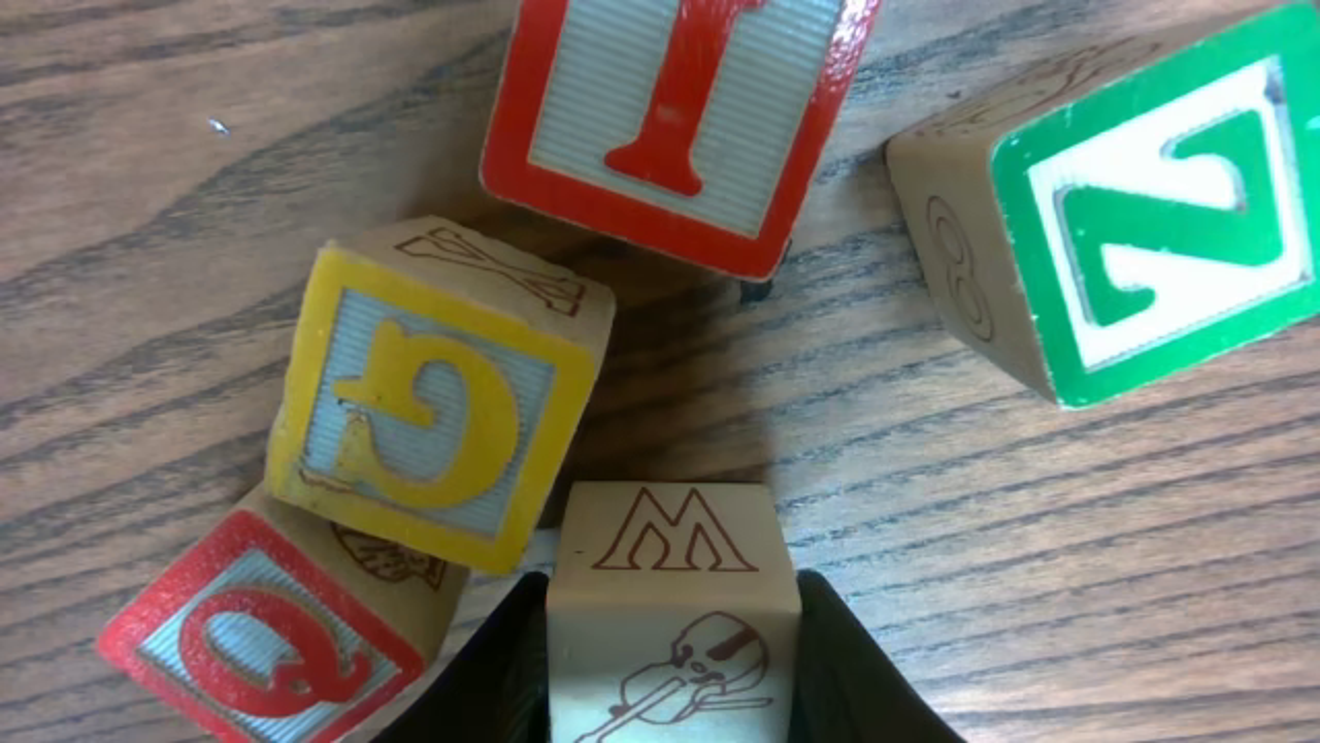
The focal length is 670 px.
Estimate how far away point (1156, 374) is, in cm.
6.8
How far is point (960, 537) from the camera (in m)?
0.110
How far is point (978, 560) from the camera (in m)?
0.111
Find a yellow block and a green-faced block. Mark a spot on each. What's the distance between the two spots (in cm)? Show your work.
Yellow block: pixel (450, 337), depth: about 6.7 cm
Green-faced block: pixel (1110, 186), depth: about 6.2 cm
Gap across the image: about 6.4 cm
Depth gap = 6.7 - 6.2 = 0.5 cm
Distance = sqrt(gap across the image^2 + depth gap^2) = sqrt(6.4^2 + 0.5^2) = 6.4 cm
